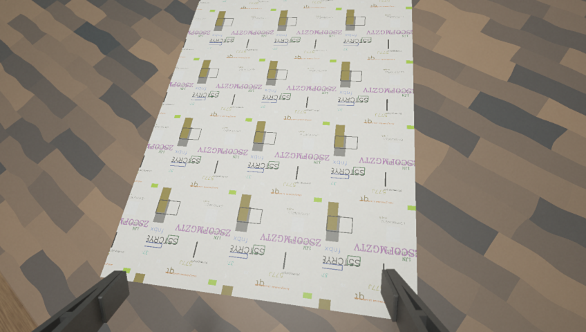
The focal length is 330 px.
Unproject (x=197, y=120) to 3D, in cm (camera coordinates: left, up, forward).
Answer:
(8.0, 3.8, 27.2)

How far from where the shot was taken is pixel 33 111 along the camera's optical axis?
0.301 meters

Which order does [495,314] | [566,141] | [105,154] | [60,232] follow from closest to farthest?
[495,314] → [566,141] → [60,232] → [105,154]

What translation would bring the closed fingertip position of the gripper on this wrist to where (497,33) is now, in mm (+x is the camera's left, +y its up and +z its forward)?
(-186, 159, 132)

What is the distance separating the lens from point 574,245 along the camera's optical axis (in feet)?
0.644

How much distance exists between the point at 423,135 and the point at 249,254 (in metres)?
0.151

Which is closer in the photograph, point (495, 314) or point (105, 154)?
point (495, 314)

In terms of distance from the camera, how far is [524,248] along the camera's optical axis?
19.9 centimetres

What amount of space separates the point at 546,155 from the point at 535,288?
0.295 feet

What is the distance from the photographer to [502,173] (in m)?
0.220

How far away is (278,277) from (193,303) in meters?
0.058

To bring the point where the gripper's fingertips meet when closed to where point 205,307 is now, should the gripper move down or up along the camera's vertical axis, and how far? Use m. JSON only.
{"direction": "down", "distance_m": 0.041}

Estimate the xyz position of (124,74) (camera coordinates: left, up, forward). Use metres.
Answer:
(0.158, 0.086, 0.306)

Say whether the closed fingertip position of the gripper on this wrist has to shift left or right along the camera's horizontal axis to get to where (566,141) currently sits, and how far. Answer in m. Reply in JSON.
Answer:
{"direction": "right", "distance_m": 0.205}

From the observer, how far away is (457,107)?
0.246 m

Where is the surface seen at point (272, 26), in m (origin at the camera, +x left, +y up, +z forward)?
(0.019, 0.132, 0.308)

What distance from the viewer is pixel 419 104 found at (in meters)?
0.251

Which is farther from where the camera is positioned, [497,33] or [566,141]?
[497,33]

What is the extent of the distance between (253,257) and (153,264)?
7.1 centimetres

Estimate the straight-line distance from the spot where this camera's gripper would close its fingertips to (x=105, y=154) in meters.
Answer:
0.200

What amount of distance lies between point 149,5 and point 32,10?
0.145 meters

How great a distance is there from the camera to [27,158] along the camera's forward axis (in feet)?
0.914

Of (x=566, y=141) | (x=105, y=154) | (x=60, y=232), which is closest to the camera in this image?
(x=566, y=141)

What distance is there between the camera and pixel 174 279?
0.218m

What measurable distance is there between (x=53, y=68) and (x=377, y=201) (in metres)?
0.334

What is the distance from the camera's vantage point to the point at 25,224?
0.251 m
